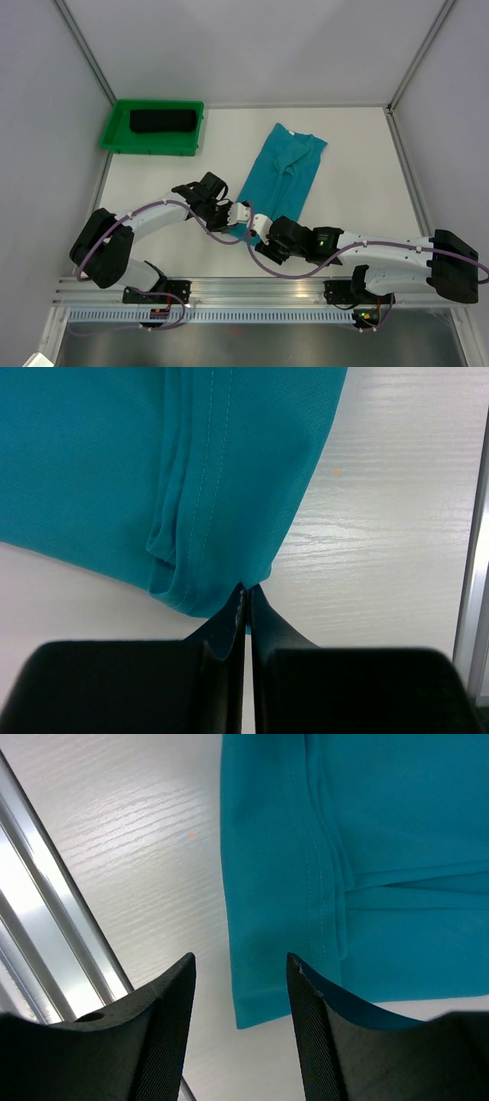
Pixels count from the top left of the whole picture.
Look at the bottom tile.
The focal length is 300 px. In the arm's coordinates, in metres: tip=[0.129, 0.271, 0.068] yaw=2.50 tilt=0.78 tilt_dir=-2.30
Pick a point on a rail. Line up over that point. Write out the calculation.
Rail: pixel (46, 910)
Going straight down, the gripper lands at: (232, 941)
Error right in the image ~ -0.123 m
Error up in the image ~ 0.022 m
Image right, in the arm's axes = (cos(yaw), sin(yaw)) = (cos(2.50), sin(2.50)) = (-0.801, 0.598)
Image up, in the arm's axes = (-sin(yaw), cos(yaw)) = (-0.598, -0.801)
Move = error right * image right + error up * image up = -0.123 * (-0.801, 0.598) + 0.022 * (-0.598, -0.801) = (0.085, -0.091) m
Goal = tip + move = (0.129, 0.271) + (0.085, -0.091) = (0.214, 0.180) m
Distance to move = sqrt(0.085**2 + (-0.091)**2) = 0.125 m
Lined up before moving (within 0.02 m)? 0.125 >= 0.02, so no
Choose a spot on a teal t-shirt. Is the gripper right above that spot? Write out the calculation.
Teal t-shirt: pixel (382, 849)
Going straight down, the gripper lands at: (232, 941)
Error right in the image ~ 0.102 m
Error up in the image ~ 0.062 m
Image right, in the arm's axes = (cos(yaw), sin(yaw)) = (cos(2.50), sin(2.50)) = (-0.801, 0.598)
Image up, in the arm's axes = (-sin(yaw), cos(yaw)) = (-0.598, -0.801)
Move = error right * image right + error up * image up = 0.102 * (-0.801, 0.598) + 0.062 * (-0.598, -0.801) = (-0.119, 0.011) m
Goal = tip + move = (0.129, 0.271) + (-0.119, 0.011) = (0.010, 0.282) m
Distance to move = sqrt((-0.119)**2 + 0.011**2) = 0.120 m
Lined up (within 0.02 m)? 0.120 >= 0.02, so no
